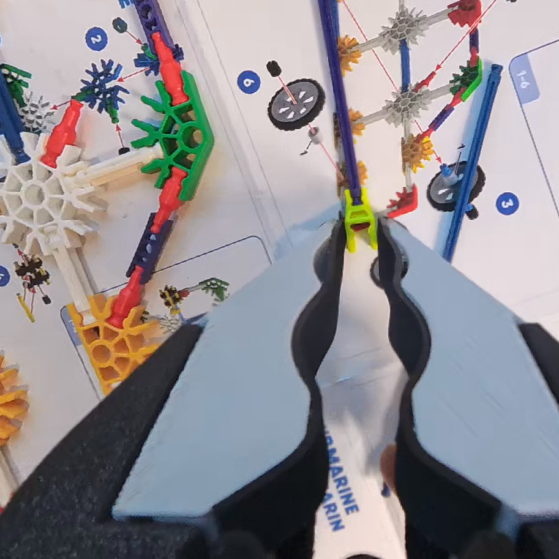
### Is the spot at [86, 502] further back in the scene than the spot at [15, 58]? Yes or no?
No.

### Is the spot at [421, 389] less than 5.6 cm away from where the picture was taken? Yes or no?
No.

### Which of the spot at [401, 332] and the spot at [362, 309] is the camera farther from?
The spot at [362, 309].

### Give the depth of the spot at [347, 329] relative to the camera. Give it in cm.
15.9 cm.

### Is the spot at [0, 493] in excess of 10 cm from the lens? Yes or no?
Yes.

